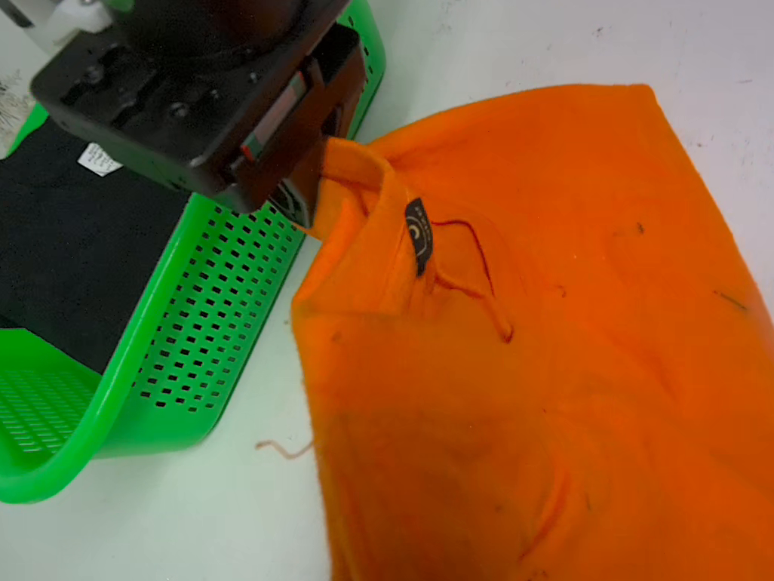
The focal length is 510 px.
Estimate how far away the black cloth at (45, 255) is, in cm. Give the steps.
Real size: about 12.2 cm
Edges: (11, 327), (88, 169)
Apparent size = sqrt((88 - 11)^2 + (327 - 169)^2) = 176 px
Depth = focal length * real size / apparent size = 510 * 12.2 / 176 = 35.4 cm
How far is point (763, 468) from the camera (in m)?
0.169
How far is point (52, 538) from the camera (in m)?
0.371
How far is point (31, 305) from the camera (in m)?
0.362
